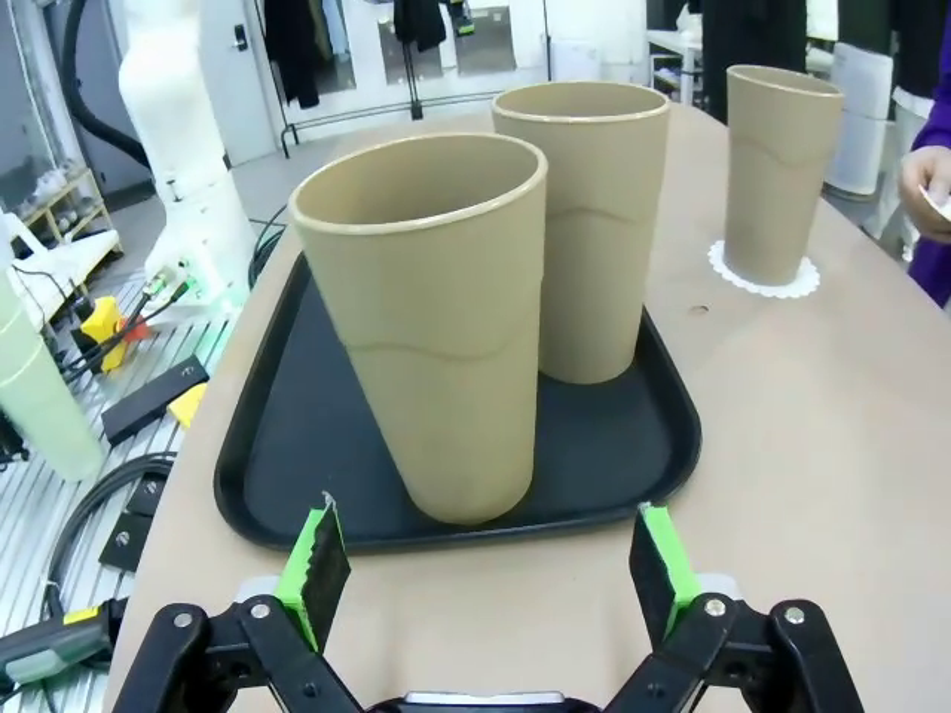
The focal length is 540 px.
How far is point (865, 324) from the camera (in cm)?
32.5
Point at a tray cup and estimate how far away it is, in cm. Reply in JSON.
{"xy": [783, 112], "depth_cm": 27.7}
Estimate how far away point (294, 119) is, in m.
3.48
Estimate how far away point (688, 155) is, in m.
0.59
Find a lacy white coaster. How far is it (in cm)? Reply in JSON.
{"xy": [804, 285], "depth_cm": 36.6}
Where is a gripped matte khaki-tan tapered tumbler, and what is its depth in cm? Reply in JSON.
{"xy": [421, 230], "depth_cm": 13.8}
